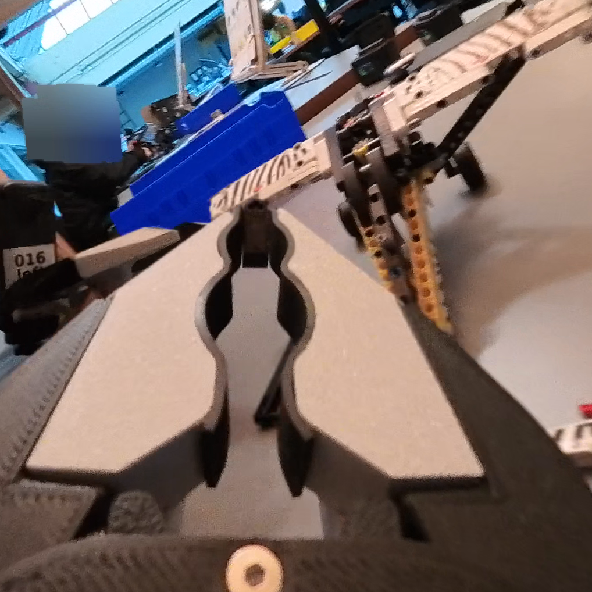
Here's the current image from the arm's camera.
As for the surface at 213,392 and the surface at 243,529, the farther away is the surface at 243,529.
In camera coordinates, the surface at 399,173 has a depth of 25.8 centimetres.
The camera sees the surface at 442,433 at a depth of 7.4 centimetres.
